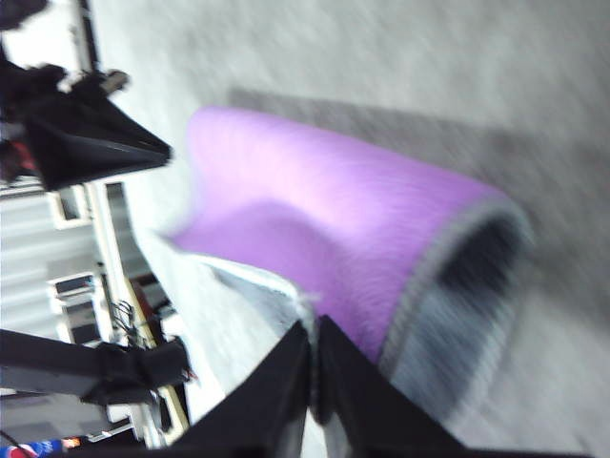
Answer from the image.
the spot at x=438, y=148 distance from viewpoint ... 5.6 in.
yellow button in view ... No.
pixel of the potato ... No potato visible.
